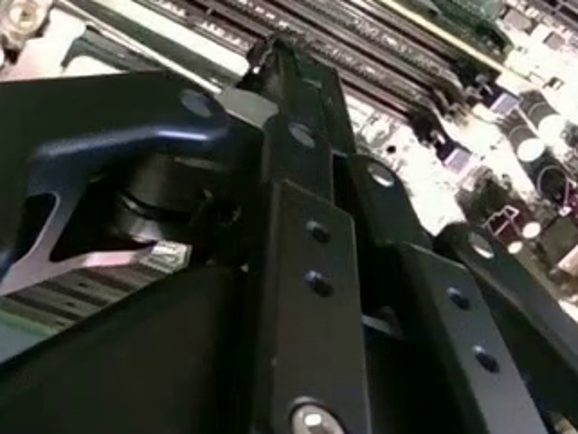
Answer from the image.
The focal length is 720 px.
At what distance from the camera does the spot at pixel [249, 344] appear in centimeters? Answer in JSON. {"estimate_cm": 7.6}
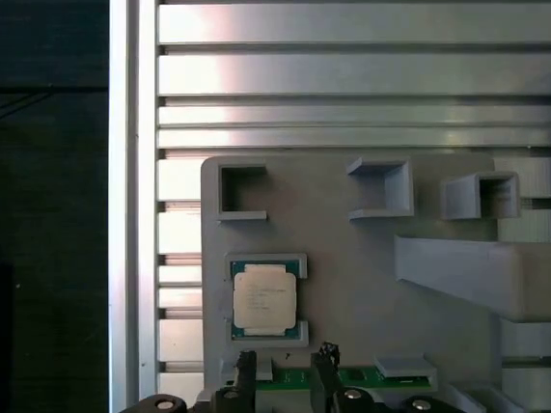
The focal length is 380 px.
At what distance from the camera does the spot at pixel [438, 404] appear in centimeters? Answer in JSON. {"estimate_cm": 11.1}
